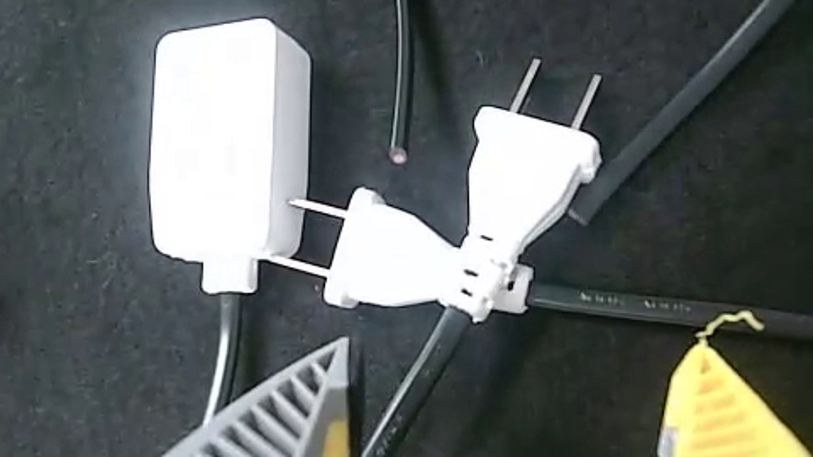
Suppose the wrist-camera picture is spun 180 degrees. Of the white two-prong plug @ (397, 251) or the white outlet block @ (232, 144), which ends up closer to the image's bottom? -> the white outlet block
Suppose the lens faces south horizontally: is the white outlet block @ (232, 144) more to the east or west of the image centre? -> east
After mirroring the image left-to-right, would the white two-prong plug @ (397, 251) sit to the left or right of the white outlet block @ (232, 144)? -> left
